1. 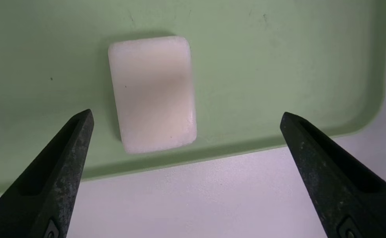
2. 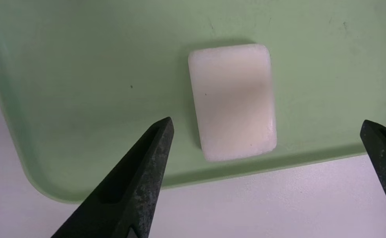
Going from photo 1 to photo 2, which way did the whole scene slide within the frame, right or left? right
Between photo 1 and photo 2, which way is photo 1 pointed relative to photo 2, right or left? right
